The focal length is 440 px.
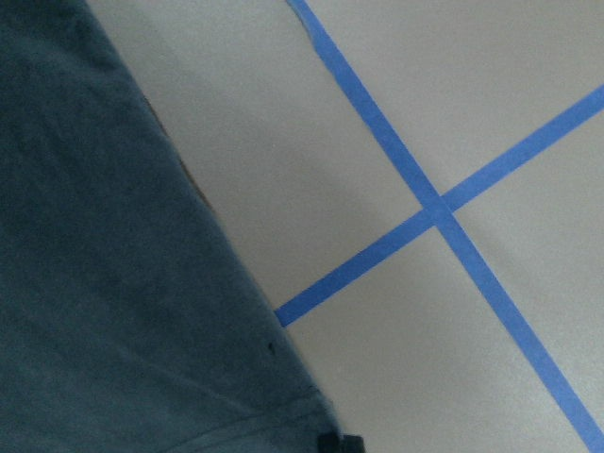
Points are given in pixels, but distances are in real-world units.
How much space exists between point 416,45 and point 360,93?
36 mm

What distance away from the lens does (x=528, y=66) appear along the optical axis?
21.6 centimetres

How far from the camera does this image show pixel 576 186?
0.704 feet

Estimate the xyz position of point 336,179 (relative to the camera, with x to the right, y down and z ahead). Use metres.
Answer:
(0.017, -0.023, 0.217)

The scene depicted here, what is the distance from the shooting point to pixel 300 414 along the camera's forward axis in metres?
0.190

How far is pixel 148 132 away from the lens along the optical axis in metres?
0.209

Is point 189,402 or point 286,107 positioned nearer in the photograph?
point 189,402

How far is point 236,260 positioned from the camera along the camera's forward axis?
0.686 feet

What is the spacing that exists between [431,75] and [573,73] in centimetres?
7.0

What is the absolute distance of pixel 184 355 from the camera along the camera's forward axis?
199 mm

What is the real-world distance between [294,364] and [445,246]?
0.093m

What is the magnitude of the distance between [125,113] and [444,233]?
165mm

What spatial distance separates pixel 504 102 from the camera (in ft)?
0.708

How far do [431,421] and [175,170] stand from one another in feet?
0.576

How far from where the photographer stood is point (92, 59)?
0.210m

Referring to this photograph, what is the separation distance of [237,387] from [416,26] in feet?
0.633

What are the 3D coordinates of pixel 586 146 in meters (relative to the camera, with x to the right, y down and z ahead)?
(0.140, -0.039, 0.215)

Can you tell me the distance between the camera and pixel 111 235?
20.4 centimetres

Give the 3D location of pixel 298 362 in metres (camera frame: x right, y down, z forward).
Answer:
(-0.002, 0.063, 0.199)
